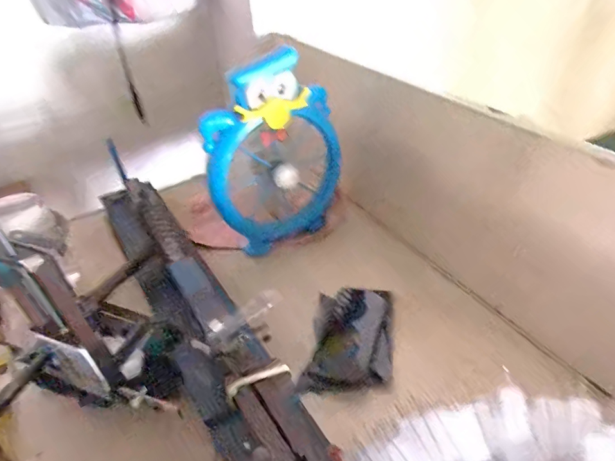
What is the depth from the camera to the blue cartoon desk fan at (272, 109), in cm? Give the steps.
Opposite edges: (266, 54), (266, 253)
Real size parallel to the image plane ~ 32.1 cm
Size in pixels = 253 - 54 = 199 px
Focal length ~ 430 px
Distance = focal length * real size / size in pixels = 430 * 32.1 / 199 = 69.4 cm
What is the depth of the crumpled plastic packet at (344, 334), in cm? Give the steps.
Opposite edges: (344, 287), (344, 392)
Real size parallel to the image plane ~ 14.4 cm
Size in pixels = 392 - 287 = 105 px
Distance = focal length * real size / size in pixels = 430 * 14.4 / 105 = 59.0 cm
